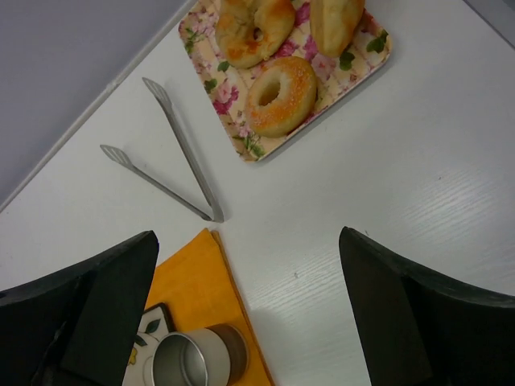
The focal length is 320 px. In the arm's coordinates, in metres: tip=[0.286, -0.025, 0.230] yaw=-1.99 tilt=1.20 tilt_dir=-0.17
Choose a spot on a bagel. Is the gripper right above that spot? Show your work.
Bagel: at (253, 28)
Spot straight below the gripper: (366, 257)
Gap right in the image ≈ -0.105 m
Gap up in the image ≈ 0.296 m
Image right, in the arm's axes = (cos(yaw), sin(yaw)) = (cos(-1.99), sin(-1.99)) = (-0.407, -0.913)
Image up, in the arm's axes = (-sin(yaw), cos(yaw)) = (0.913, -0.407)
Move = gap right · image right + gap up · image up = -0.105 · (-0.407, -0.913) + 0.296 · (0.913, -0.407) = (0.313, -0.025) m
Goal = tip + move = (0.286, -0.025) + (0.313, -0.025) = (0.599, -0.050) m
Length of the move = √(0.313² + (-0.025)²) = 0.314 m
Lined up (within 0.02 m)? 0.314 ≥ 0.02, so no
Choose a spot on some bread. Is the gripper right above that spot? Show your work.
Bread: at (335, 19)
Spot straight below the gripper: (366, 257)
Gap right in the image ≈ 0.013 m (measured parallel to the ground, though from here the point appears left of the landing spot)
Gap up in the image ≈ 0.219 m
Image right, in the arm's axes = (cos(yaw), sin(yaw)) = (cos(-1.99), sin(-1.99)) = (-0.407, -0.913)
Image up, in the arm's axes = (-sin(yaw), cos(yaw)) = (0.913, -0.407)
Move = gap right · image right + gap up · image up = 0.013 · (-0.407, -0.913) + 0.219 · (0.913, -0.407) = (0.195, -0.101) m
Goal = tip + move = (0.286, -0.025) + (0.195, -0.101) = (0.481, -0.126) m
Length of the move = √(0.195² + (-0.101)²) = 0.220 m
Lined up (within 0.02 m)? 0.220 ≥ 0.02, so no
